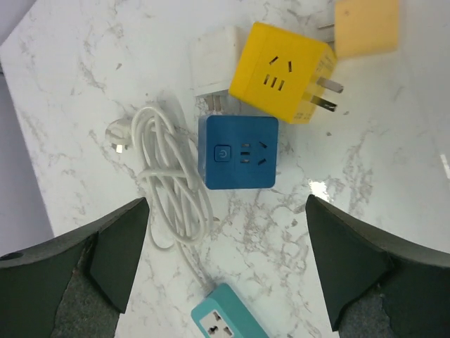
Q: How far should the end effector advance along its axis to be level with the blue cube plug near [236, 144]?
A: approx. 74mm
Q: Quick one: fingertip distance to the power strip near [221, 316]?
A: approx. 206mm
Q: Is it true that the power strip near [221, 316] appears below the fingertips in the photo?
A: yes
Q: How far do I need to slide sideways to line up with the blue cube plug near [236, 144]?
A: right 8mm
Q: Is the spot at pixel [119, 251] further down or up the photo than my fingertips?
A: down
